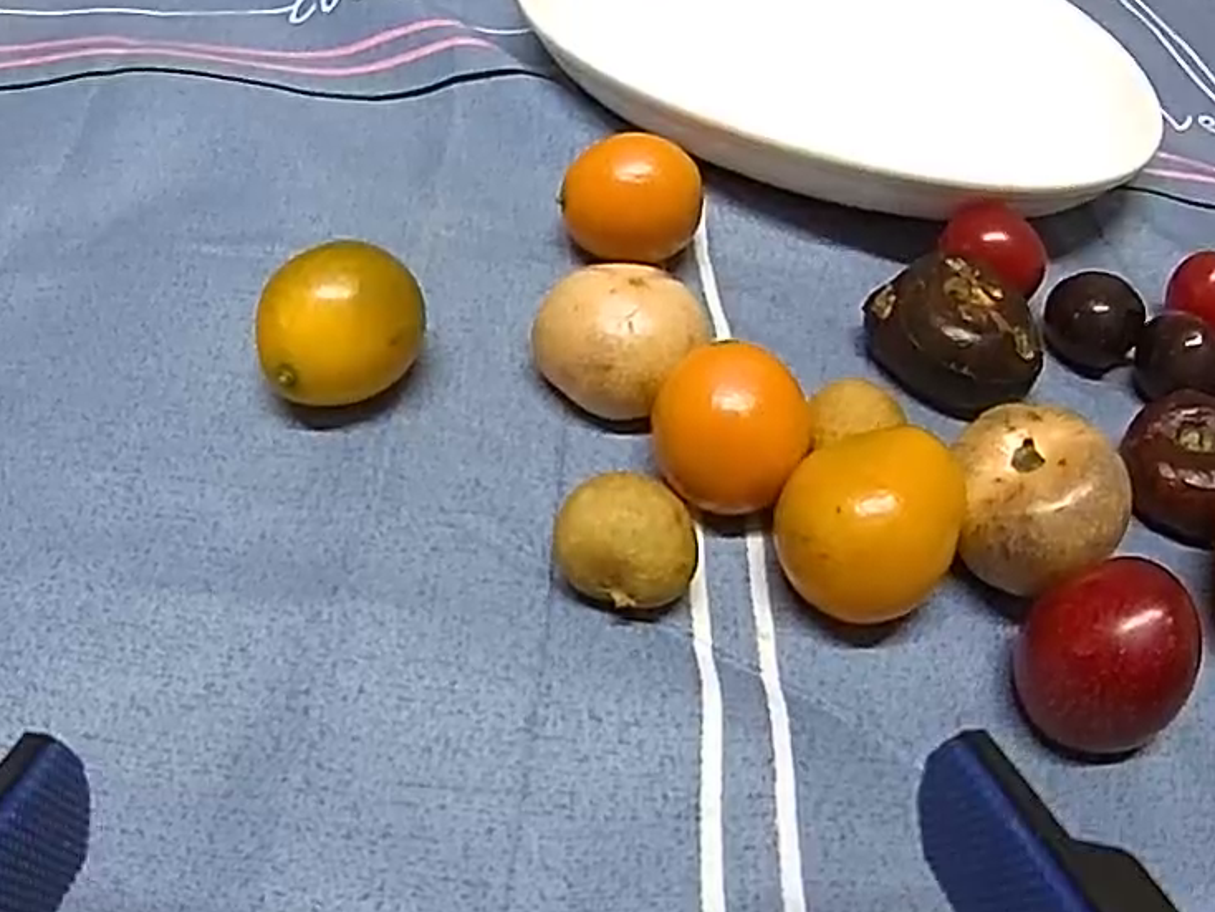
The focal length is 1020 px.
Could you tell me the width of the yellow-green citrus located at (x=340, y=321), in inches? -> roughly 1.5 in
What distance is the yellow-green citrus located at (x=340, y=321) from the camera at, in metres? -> Depth: 0.221 m.
